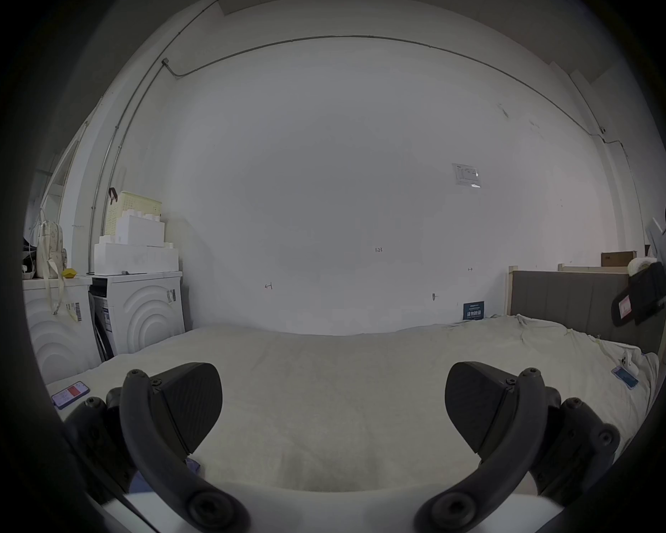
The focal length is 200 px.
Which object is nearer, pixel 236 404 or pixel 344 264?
pixel 236 404

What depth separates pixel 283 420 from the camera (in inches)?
15.26

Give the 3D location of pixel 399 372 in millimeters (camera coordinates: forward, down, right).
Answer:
(617, 365, 229)

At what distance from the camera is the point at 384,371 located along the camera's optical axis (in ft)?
2.075

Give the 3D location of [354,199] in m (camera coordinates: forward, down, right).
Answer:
(1.137, -0.393, 0.125)

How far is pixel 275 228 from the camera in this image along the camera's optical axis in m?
1.159

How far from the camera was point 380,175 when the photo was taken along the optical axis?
112.9 cm

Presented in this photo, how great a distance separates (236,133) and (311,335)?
1.482 m

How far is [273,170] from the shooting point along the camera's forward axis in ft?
3.799

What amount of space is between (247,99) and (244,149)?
1.797ft

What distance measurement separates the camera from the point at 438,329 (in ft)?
3.267

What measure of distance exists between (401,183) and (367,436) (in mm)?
1224

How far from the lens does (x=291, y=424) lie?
0.376 m

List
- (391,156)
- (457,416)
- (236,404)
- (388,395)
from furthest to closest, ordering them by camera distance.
(391,156), (388,395), (236,404), (457,416)

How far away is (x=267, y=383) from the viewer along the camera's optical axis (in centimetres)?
54.6

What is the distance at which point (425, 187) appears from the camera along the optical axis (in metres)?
1.117

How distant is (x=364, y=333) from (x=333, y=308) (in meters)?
0.226

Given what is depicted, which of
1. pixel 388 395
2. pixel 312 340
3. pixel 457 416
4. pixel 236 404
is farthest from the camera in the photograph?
pixel 312 340

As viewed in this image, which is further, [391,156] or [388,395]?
[391,156]

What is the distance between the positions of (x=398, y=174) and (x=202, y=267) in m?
1.404

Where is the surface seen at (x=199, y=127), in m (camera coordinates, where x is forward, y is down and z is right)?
(1.190, -1.161, -1.119)

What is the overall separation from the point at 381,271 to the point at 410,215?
0.381 meters

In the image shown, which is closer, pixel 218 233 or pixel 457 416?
pixel 457 416
